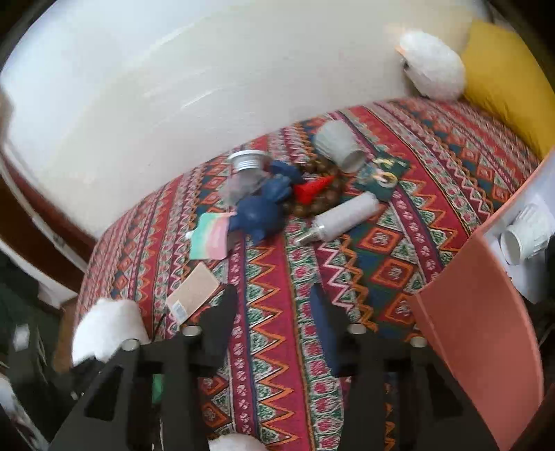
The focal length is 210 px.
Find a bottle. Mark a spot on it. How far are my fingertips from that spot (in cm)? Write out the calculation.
Where the fingertips would meet: at (274, 295), depth ~ 12.9 cm
Bottle: at (343, 218), depth ~ 21.9 cm
Forward = object depth - fingertip depth = 21.9 - 12.9 = 9.0 cm
Right of the fingertips ~ 7.4 cm
Down from the fingertips ~ -5.5 cm
Distance = sqrt(forward**2 + right**2 + down**2) = sqrt(9.0**2 + 7.4**2 + (-5.5)**2) = 12.9 cm
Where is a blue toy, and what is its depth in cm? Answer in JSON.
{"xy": [260, 211], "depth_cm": 24.3}
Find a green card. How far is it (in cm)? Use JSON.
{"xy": [381, 173], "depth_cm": 25.0}
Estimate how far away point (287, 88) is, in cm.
38.6
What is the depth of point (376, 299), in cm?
18.0
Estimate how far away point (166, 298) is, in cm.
27.6
